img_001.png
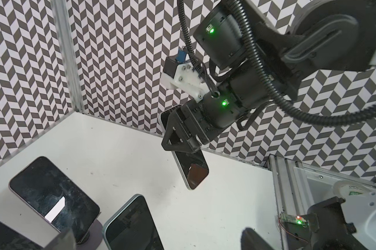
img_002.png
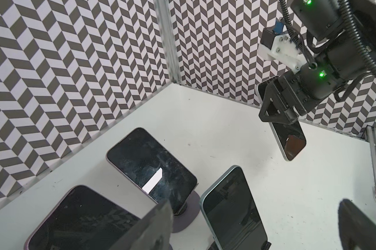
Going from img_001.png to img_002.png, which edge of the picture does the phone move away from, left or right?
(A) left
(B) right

(A)

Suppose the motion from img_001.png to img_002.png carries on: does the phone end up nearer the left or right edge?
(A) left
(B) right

(B)

